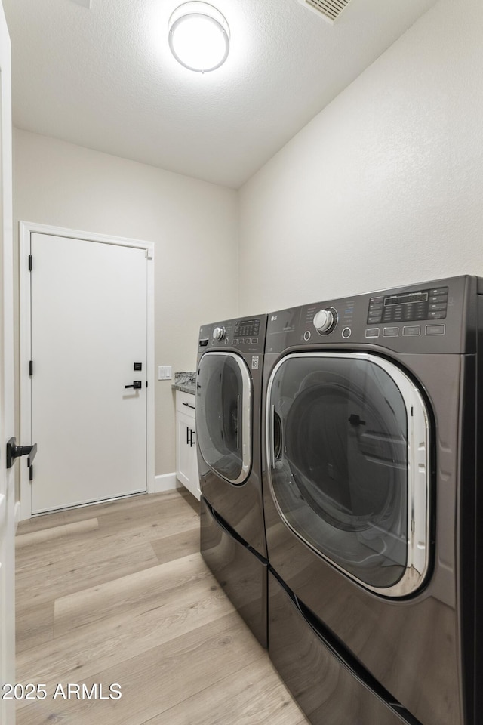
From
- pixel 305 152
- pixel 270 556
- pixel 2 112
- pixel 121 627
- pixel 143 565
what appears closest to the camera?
pixel 2 112

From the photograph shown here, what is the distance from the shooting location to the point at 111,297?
259cm

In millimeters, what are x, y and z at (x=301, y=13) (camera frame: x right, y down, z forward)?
(278, -1615, 1515)

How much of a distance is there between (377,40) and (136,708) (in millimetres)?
3001

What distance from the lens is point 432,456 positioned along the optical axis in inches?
26.0

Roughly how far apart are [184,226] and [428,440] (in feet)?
9.03

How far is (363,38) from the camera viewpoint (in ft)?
5.33

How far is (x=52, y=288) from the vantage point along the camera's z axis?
2.38 m

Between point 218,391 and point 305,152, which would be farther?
point 305,152

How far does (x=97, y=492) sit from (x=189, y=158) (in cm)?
274

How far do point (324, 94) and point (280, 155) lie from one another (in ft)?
1.89

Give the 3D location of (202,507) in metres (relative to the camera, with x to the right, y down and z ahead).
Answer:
(-0.22, 0.82, 1.84)

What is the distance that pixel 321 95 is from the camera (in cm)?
198

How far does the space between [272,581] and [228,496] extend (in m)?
0.38

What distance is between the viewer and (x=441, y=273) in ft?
4.76

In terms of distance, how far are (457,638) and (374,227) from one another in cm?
171

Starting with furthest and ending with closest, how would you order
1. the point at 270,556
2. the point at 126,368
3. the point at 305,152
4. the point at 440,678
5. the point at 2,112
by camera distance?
the point at 126,368, the point at 305,152, the point at 270,556, the point at 2,112, the point at 440,678

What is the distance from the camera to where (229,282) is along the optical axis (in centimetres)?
313

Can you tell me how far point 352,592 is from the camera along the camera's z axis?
84 centimetres

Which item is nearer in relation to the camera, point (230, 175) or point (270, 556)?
point (270, 556)

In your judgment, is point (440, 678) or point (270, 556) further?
point (270, 556)

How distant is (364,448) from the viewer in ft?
2.66

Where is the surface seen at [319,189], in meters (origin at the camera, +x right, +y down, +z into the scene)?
(0.51, -1.13, 2.12)
